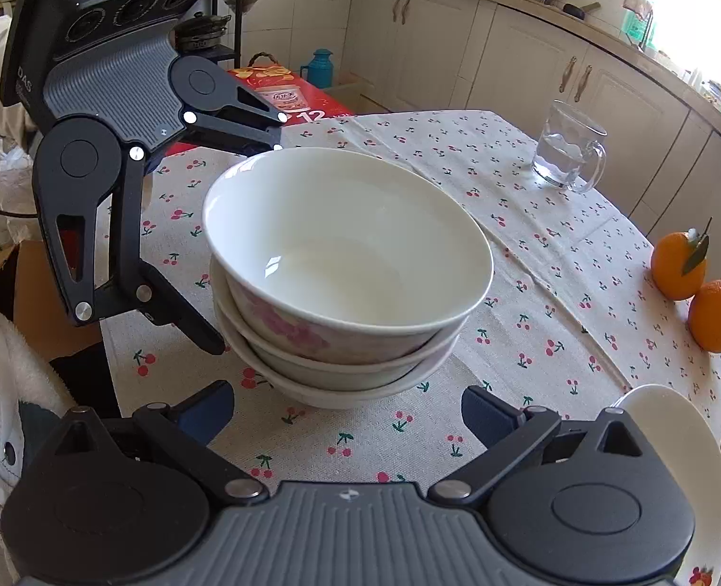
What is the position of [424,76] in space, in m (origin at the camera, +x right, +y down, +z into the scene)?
(0.283, -0.931, 1.306)

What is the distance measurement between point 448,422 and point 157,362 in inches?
6.37

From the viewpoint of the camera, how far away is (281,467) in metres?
0.148

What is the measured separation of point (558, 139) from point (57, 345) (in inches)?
27.52

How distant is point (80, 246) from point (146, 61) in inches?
3.90

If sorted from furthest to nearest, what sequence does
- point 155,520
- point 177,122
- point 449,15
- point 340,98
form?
point 340,98, point 449,15, point 177,122, point 155,520

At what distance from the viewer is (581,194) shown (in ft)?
1.301

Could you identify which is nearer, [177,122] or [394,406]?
[177,122]

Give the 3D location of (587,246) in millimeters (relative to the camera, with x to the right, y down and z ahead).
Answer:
(242, -51, 319)

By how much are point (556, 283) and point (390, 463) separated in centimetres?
20.9

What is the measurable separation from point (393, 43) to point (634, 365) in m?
1.646

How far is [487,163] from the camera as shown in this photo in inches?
15.01

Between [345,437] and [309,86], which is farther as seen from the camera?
[309,86]

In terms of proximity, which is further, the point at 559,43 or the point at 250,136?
the point at 559,43

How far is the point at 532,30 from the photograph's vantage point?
32.95 inches

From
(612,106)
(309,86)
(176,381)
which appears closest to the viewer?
(176,381)

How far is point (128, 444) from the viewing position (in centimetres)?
7.1

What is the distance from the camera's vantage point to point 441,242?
154 millimetres

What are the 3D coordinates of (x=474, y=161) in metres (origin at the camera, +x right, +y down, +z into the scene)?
(0.132, -0.153, 0.377)

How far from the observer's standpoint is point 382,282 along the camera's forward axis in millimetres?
162

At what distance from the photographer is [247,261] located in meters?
0.135

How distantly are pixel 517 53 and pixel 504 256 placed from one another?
112.1 cm

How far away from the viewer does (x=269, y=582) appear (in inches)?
1.26
